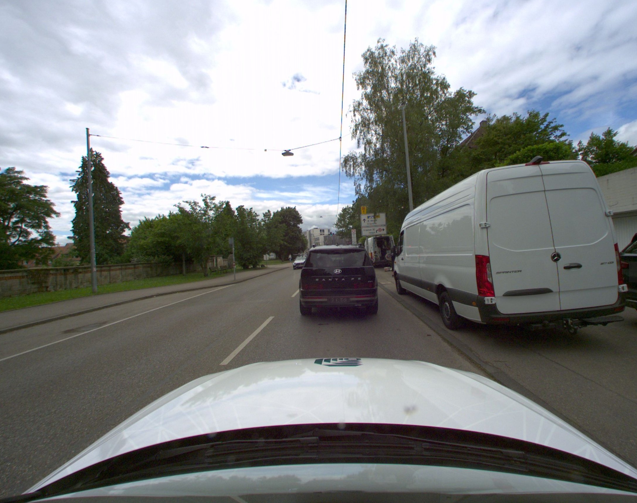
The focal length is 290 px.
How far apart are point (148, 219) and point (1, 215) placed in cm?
2874

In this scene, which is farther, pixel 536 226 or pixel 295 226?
pixel 295 226

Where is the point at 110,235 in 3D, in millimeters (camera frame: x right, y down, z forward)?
(-34905, -2669, 50456)

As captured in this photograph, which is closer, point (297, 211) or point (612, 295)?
point (612, 295)

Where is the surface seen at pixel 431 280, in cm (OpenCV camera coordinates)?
(241, 60, 591)

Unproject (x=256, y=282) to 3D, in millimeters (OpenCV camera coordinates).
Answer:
(-3843, 1906, 18362)

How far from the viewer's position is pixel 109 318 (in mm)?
8976

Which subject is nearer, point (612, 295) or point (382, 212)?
point (612, 295)

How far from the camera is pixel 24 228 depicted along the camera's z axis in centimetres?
4505

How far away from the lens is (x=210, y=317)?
7.41 meters

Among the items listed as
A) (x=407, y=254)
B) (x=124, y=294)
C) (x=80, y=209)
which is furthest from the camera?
(x=80, y=209)

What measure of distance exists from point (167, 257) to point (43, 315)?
19398mm

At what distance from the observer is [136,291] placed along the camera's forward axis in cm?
1539

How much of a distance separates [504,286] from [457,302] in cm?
98

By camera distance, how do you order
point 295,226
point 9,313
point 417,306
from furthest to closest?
point 295,226 > point 9,313 > point 417,306

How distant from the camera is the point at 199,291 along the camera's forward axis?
50.8 ft

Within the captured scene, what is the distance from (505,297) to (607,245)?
63.3 inches

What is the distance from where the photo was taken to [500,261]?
379 centimetres

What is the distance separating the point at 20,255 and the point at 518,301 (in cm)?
6025

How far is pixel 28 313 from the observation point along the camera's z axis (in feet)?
34.0

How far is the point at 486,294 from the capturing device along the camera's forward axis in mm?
3847

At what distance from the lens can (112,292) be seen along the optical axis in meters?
15.3

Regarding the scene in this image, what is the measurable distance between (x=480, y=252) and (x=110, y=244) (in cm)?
5510
